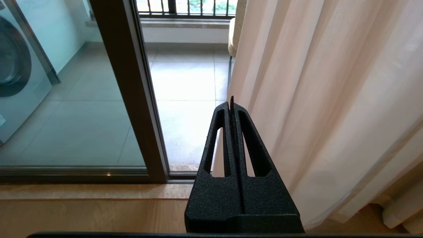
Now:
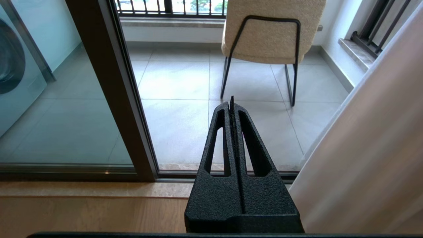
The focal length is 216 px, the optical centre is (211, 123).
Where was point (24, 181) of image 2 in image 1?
[35, 185]
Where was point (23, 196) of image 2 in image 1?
[35, 200]
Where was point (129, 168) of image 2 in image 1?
[140, 169]
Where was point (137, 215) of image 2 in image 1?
[151, 217]
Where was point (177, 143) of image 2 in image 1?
[187, 142]
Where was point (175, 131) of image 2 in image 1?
[184, 130]
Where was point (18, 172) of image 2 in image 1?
[29, 176]
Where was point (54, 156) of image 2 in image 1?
[64, 159]
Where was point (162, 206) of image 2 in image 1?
[175, 208]
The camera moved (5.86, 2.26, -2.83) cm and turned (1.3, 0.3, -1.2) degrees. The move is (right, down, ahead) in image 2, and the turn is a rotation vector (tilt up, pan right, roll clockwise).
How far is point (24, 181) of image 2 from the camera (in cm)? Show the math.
In image 1: (35, 185)
Lens distortion: small
Corrected for the turn = (35, 185) rotated by (-1.3, -0.3, 1.2) degrees = (31, 187)
Parallax in x = 31 - 24 = 7 px, too small to triangulate
Depth ≈ 115.8 cm
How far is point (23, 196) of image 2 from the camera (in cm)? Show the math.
In image 1: (35, 200)
Lens distortion: small
Corrected for the turn = (35, 200) rotated by (-1.3, -0.3, 1.2) degrees = (30, 202)
Parallax in x = 30 - 23 = 7 px, too small to triangulate
Depth ≈ 111.2 cm
